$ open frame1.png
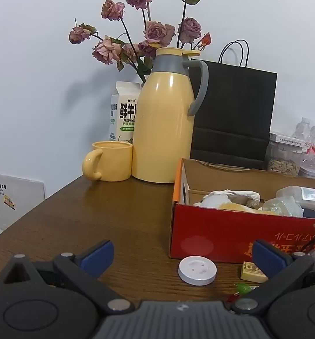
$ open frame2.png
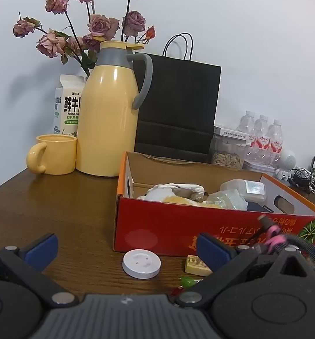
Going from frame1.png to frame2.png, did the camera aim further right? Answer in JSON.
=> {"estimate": "yes"}
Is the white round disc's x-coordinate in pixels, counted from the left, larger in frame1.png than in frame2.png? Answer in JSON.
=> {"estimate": "yes"}
